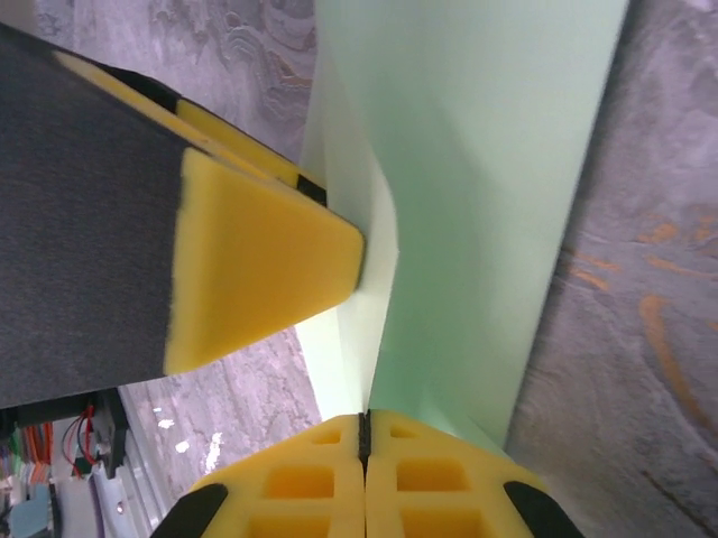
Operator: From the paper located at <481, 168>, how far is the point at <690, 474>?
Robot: 2.6 inches
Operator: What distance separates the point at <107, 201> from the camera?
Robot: 2.4 inches
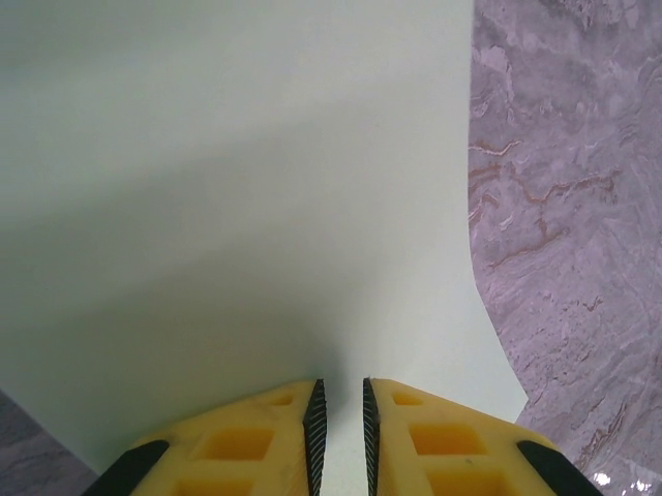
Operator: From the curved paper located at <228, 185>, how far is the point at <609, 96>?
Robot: 6.2 inches
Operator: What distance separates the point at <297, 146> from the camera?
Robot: 3.4 inches
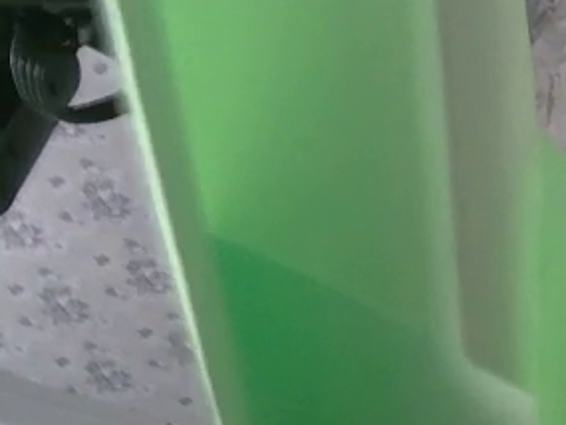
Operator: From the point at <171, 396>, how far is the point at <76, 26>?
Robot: 25.4 inches
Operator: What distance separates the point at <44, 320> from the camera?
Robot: 31.7 inches
